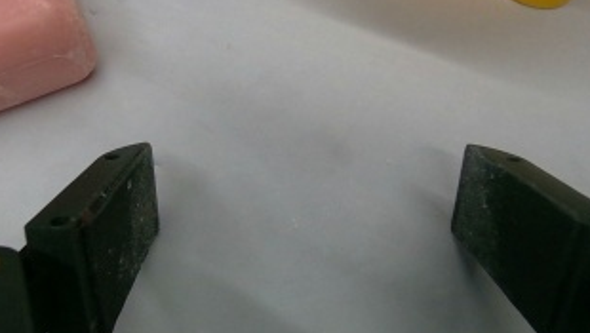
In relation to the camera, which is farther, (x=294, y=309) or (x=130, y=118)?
(x=130, y=118)

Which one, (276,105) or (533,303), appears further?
(276,105)

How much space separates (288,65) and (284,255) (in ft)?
0.19

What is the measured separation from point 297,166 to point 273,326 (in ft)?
0.13

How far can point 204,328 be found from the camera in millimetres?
91

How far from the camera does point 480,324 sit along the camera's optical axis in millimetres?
94

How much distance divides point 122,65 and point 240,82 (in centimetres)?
3.7

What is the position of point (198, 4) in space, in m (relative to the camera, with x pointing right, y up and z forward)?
(-0.032, 0.054, 0.135)

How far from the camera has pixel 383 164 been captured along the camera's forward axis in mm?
112

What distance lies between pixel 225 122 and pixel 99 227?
0.188 feet

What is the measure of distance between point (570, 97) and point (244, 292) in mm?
109

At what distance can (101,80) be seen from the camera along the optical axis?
120 mm

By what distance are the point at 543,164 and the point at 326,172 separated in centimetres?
5.9

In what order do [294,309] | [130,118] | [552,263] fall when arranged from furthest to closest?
[130,118]
[294,309]
[552,263]

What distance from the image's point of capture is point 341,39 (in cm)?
13.1

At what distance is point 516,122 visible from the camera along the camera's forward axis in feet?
0.39

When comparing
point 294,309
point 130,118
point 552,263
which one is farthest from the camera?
point 130,118

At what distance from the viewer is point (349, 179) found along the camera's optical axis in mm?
109

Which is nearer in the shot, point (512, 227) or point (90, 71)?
point (512, 227)

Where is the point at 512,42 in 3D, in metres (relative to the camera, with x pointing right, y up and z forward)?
(0.069, 0.039, 0.134)

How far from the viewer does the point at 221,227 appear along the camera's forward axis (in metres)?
0.10

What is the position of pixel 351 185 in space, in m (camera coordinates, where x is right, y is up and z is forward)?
(0.014, -0.005, 0.108)

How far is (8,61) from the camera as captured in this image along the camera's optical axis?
0.10 metres
